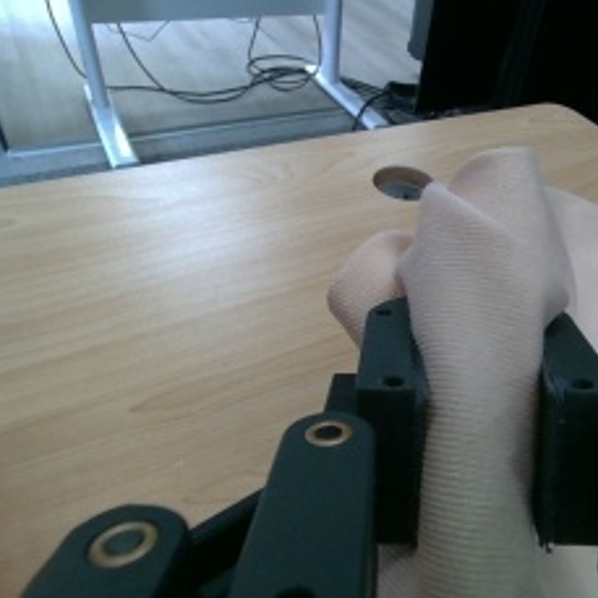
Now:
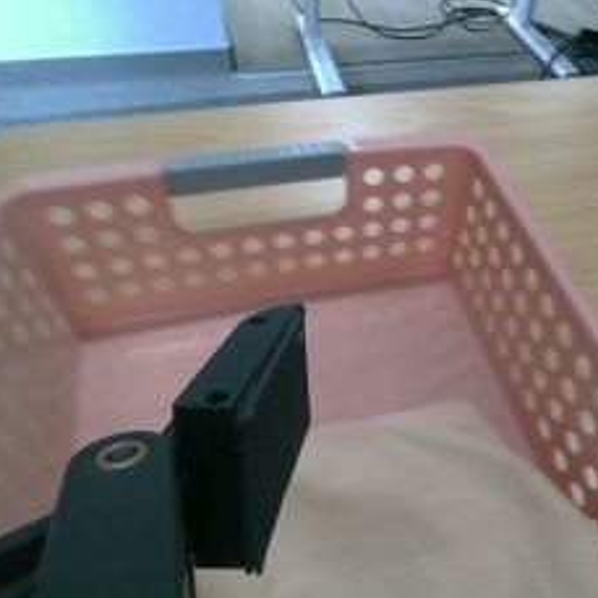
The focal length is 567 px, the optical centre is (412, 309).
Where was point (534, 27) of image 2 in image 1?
[342, 83]
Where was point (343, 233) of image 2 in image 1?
out of view
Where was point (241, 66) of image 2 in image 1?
[13, 143]
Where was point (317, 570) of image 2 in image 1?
out of view
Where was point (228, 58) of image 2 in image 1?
out of view
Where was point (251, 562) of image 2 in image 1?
on the gripper
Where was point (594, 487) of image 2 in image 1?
out of view
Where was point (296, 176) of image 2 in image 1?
out of view
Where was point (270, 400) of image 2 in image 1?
on the gripper
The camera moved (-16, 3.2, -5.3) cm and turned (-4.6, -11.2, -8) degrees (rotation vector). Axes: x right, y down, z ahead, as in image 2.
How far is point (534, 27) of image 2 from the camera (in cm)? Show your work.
In image 1: (342, 83)
Lens distortion: small
Without the rotation = (342, 83) rotated by (4.6, 11.2, 8) degrees = (489, 28)
Shift in x = 489 - 534 = -45 px
Pixels from centre = 489 - 412 = 77 px
Depth = (focal length * move right - pixels from centre * move ahead) / shift = (567 * (-16) - 77 * (-5.3)) / (-45) = (-9072 - (-408.1)) / (-45) = -8663.9 / (-45) = 192.5 cm
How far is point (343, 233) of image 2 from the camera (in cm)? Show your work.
In image 1: out of view, so can't triangulate
Depth ~ 28.2 cm
